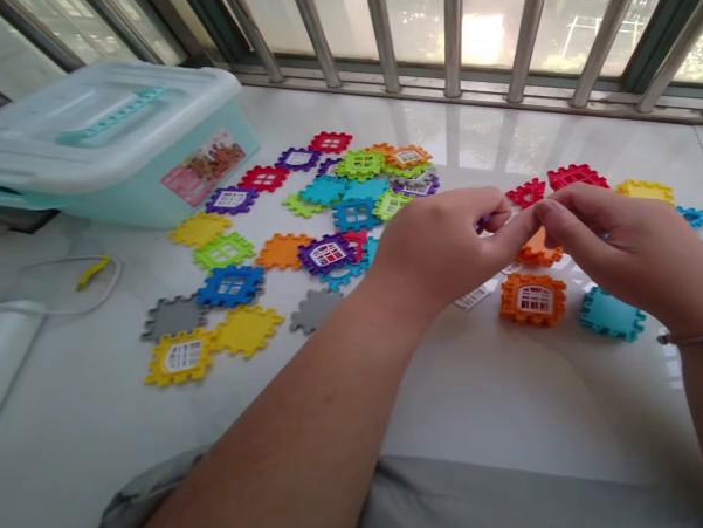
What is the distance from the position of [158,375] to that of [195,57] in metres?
0.622

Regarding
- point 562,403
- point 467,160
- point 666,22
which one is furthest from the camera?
point 467,160

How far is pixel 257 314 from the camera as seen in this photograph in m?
0.393

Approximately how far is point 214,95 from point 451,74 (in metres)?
0.314

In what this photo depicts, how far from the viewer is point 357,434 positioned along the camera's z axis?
23.5cm

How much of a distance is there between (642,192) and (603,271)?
0.712ft

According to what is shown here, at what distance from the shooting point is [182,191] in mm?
452

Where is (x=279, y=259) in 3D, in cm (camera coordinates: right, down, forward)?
(-6.9, -0.9, 41.7)

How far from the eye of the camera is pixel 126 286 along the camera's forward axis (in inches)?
17.48

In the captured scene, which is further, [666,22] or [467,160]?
[467,160]

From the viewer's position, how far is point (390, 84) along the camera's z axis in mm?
524

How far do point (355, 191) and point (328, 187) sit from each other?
0.035 m

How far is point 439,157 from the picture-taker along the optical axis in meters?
0.683

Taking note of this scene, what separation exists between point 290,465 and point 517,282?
21.7 centimetres

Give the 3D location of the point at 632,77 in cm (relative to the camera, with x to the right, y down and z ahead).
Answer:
(41.5, -37.0, 40.7)

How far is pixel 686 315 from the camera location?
0.565ft

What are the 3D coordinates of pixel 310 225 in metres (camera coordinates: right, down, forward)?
(-0.043, -0.058, 0.432)

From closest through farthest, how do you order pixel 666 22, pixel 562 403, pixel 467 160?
pixel 562 403 < pixel 666 22 < pixel 467 160

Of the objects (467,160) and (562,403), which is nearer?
(562,403)

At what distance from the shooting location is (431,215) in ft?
0.754

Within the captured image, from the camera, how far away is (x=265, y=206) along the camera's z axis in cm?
46.7

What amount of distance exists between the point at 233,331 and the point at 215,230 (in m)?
0.153
